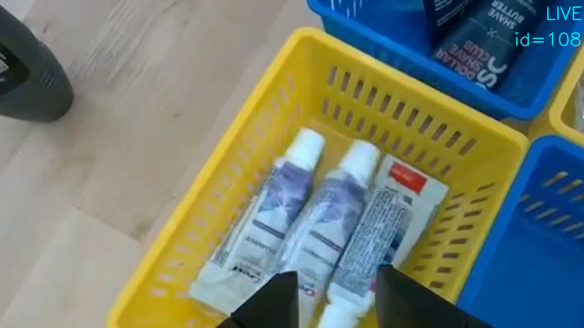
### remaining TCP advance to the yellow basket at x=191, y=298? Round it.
Roughly 3 inches.

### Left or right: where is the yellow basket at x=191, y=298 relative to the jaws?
Left.

